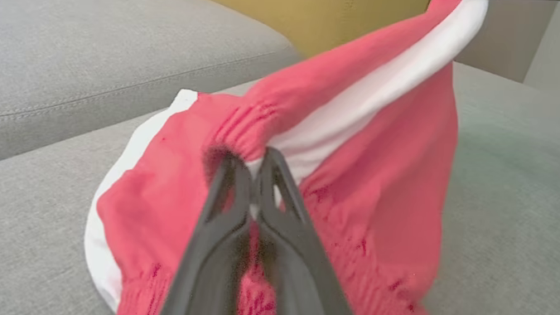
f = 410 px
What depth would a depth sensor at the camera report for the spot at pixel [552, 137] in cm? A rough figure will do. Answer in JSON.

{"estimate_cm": 42}

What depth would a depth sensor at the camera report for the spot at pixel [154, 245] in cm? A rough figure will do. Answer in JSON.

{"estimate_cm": 20}

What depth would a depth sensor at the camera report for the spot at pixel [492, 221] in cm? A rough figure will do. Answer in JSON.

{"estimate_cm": 28}

